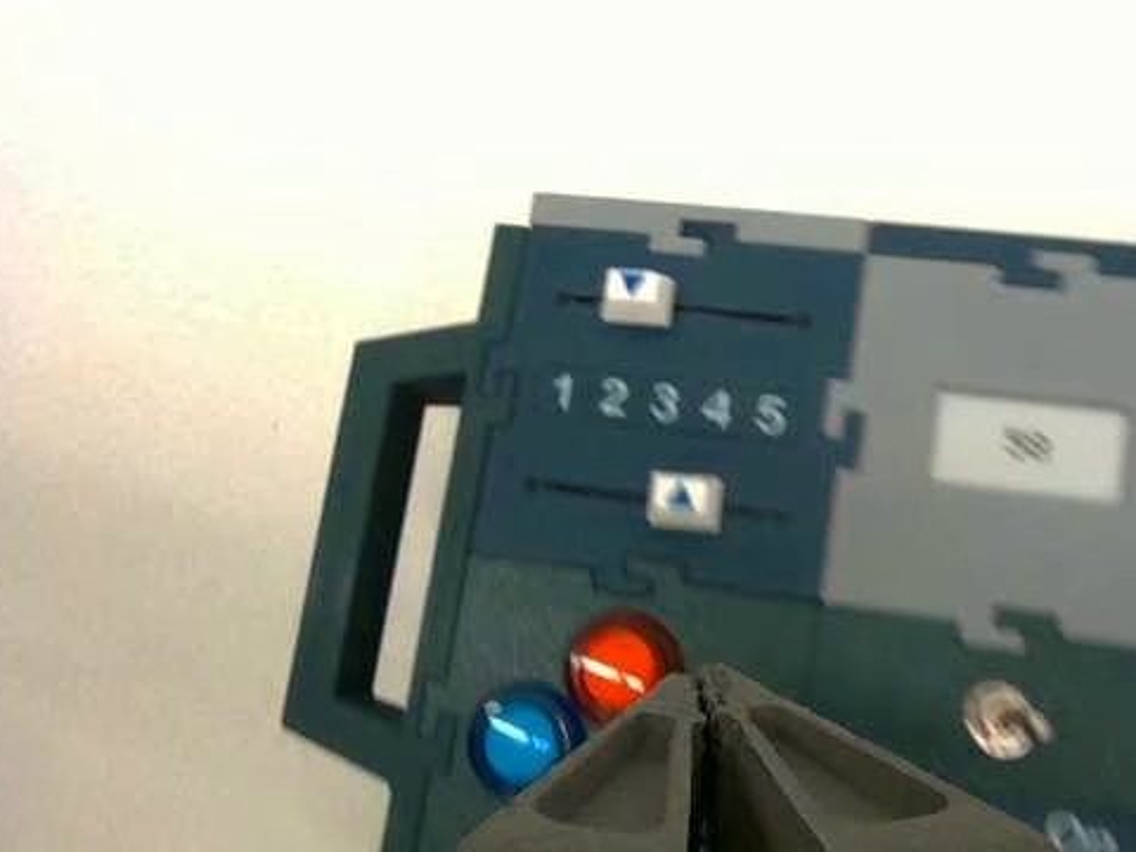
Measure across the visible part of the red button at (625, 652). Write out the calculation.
True size ≈ 3.2 cm
Opposite edges: (569, 693), (665, 624)
Size in pixels = √((665 - 569)² + (693 - 624)²) = 118 px
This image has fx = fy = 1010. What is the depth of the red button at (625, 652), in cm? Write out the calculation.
Depth = focal length × true size / size in pixels = 1010 × 3.2 / 118 = 27.4 cm
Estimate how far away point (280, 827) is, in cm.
37.8
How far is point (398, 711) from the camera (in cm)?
30.1
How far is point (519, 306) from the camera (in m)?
0.303
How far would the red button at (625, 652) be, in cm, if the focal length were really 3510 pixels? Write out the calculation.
Depth = focal length × true size / size in pixels = 3510 × 3.2 / 118 = 95.2 cm
